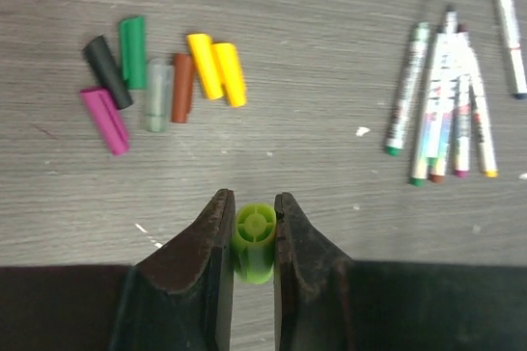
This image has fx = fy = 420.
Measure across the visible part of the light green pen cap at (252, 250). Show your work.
Physical size ~ 2.5 cm
Edge pixels: (250, 282), (256, 203)
Size in pixels = sqrt((256 - 250)**2 + (282 - 203)**2) = 79 px
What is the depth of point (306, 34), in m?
0.293
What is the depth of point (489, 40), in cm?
37.3
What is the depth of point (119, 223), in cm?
26.0
